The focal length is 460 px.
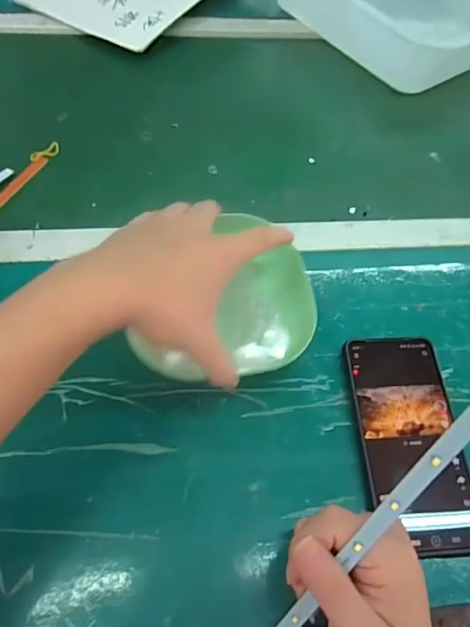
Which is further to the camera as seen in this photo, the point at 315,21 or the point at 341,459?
the point at 315,21

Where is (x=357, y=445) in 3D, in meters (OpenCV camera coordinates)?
(0.092, 0.099, 0.343)

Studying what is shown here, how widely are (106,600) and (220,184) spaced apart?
0.40m

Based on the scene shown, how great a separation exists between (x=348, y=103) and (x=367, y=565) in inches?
23.64

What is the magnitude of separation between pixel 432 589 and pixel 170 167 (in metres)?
0.47

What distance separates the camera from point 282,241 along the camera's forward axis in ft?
1.11

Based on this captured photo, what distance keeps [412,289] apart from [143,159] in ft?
1.11

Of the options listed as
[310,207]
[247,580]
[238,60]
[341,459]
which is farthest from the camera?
[238,60]

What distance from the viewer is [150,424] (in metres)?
0.36

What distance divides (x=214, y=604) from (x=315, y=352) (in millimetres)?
199

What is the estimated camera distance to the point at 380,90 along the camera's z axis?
0.67 meters

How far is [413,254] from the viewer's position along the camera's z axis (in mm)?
461

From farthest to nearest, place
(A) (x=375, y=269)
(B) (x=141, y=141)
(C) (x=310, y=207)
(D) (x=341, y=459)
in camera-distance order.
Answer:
(B) (x=141, y=141) > (C) (x=310, y=207) > (A) (x=375, y=269) > (D) (x=341, y=459)

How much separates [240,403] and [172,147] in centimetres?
34.2

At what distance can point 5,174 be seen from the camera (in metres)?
0.51

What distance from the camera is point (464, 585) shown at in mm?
303

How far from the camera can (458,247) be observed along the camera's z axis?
1.523ft

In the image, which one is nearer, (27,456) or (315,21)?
(27,456)

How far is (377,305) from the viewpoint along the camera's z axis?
0.42 metres

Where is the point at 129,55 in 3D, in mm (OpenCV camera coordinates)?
(-144, -356, 643)

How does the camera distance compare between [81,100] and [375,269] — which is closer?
[375,269]

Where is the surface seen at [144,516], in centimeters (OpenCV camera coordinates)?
(-6.2, 14.1, 32.6)

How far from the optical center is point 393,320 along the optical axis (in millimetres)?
412
